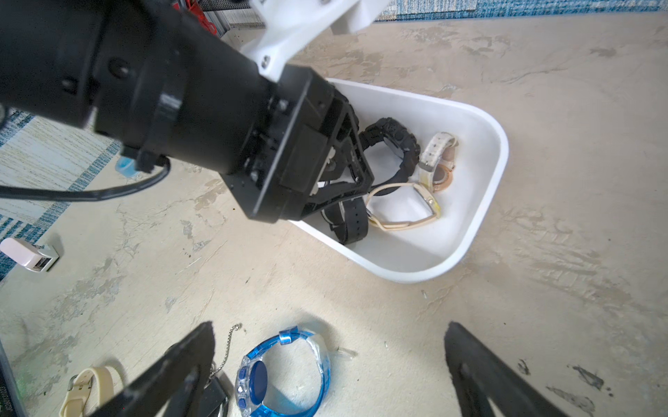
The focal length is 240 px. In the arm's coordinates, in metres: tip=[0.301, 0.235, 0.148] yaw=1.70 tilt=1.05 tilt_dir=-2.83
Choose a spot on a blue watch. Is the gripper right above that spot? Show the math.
Blue watch: pixel (251, 375)
Going straight down, the gripper lands at: (375, 354)
Gap right in the image ~ -0.101 m
Gap up in the image ~ -0.016 m
Image right, in the arm's axes = (cos(yaw), sin(yaw)) = (cos(1.70), sin(1.70)) = (-0.129, 0.992)
Image up, in the arm's axes = (-sin(yaw), cos(yaw)) = (-0.992, -0.129)
Move = gap right * image right + gap up * image up = -0.101 * (-0.129, 0.992) + (-0.016) * (-0.992, -0.129) = (0.029, -0.098) m
Target = tip + move = (0.301, 0.235) + (0.029, -0.098) = (0.330, 0.137) m
Distance to move = sqrt(0.029**2 + (-0.098)**2) = 0.102 m
Lined up (within 0.02 m)? 0.102 >= 0.02, so no
